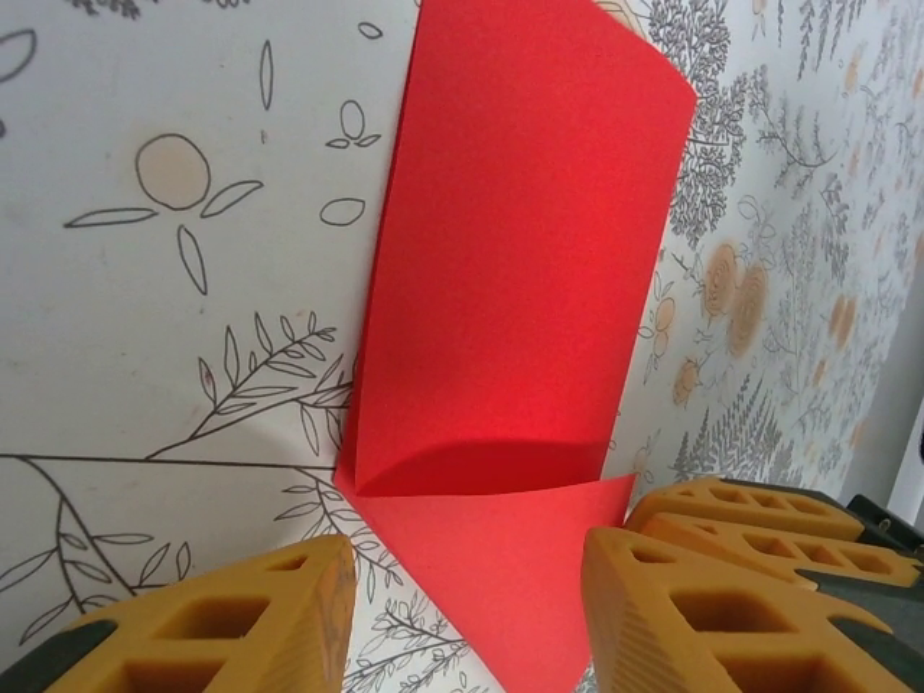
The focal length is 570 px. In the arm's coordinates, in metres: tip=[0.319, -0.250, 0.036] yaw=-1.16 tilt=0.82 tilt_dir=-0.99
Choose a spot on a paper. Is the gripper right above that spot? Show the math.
Paper: at (546, 119)
Going straight down, the gripper lands at: (374, 500)
Gap right in the image ≈ 0.048 m
Gap up in the image ≈ 0.071 m
Image right, in the arm's axes = (cos(yaw), sin(yaw)) = (cos(-1.16), sin(-1.16)) = (0.399, -0.917)
Image up, in the arm's axes = (-sin(yaw), cos(yaw)) = (0.917, 0.399)
Move = gap right × image right + gap up × image up = 0.048 × (0.399, -0.917) + 0.071 × (0.917, 0.399) = (0.084, -0.016) m
Target = tip + move = (0.319, -0.250) + (0.084, -0.016) = (0.403, -0.266) m
Length of the move = √(0.084² + (-0.016)²) = 0.086 m
Lined up (within 0.02 m)? 0.086 ≥ 0.02, so no
